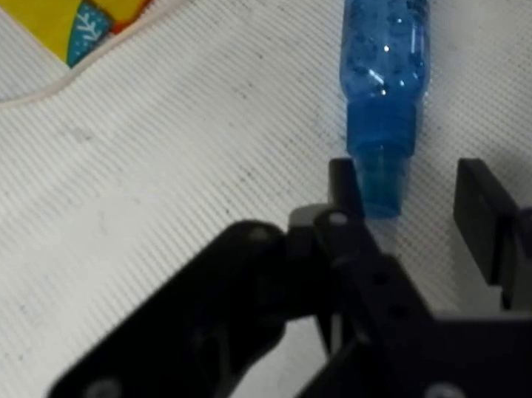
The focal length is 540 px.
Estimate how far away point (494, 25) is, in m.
0.209
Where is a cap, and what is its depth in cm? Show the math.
Position in the image: (382, 184)
Edges: (382, 97), (382, 218)
Span in the image = 218 − 97 = 121 px
True span ≈ 3.9 cm
Distance from the camera = focal length × true span / span in the image = 540 × 3.9 / 121 = 17.4 cm
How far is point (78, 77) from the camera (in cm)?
21.4
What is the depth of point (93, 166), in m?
0.197
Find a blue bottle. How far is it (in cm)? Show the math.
Position in the image: (386, 13)
Edges: (341, 51), (429, 57)
Span in the image = √((429 − 341)² + (57 − 51)²) = 88 px
True span ≈ 3.0 cm
Distance from the camera = focal length × true span / span in the image = 540 × 3.0 / 88 = 18.4 cm
